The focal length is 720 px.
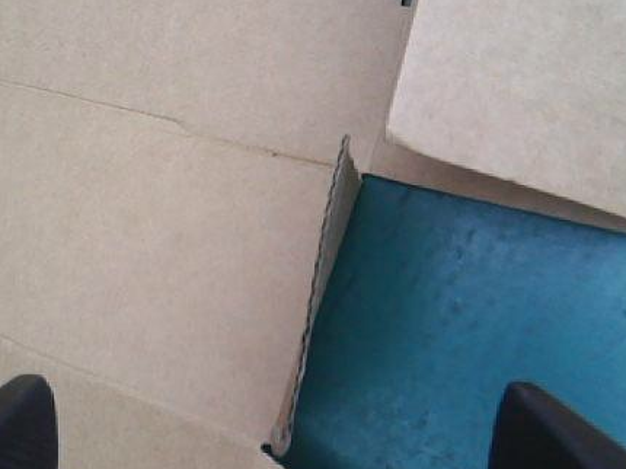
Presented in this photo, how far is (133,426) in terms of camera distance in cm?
28.1

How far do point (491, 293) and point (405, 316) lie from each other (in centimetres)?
3.0

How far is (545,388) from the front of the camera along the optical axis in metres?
0.237

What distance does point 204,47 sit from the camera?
0.284 metres

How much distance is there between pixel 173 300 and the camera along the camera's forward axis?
0.279 metres

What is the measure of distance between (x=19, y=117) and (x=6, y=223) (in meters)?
0.047

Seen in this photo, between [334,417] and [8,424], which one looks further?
[334,417]

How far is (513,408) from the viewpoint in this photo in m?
0.114

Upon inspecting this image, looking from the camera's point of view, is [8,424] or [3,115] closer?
[8,424]

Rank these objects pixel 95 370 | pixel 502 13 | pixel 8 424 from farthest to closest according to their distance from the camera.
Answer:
pixel 95 370
pixel 502 13
pixel 8 424

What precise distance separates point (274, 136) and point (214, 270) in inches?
2.21

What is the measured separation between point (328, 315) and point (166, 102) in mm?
108

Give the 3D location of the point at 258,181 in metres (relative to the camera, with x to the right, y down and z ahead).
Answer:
(-0.021, -0.020, 0.273)

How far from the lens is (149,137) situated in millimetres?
288

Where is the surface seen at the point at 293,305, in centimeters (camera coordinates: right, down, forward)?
(-0.7, 2.6, 26.5)

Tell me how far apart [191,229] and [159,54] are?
7.3cm

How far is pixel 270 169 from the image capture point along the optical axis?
0.891ft

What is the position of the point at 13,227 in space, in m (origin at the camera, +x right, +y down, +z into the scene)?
(-0.129, -0.003, 0.304)

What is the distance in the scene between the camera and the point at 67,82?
0.302m

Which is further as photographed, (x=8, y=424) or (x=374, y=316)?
(x=374, y=316)

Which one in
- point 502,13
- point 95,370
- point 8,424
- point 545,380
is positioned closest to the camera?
point 8,424

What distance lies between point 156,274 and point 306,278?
0.205ft

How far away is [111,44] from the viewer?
0.297 metres
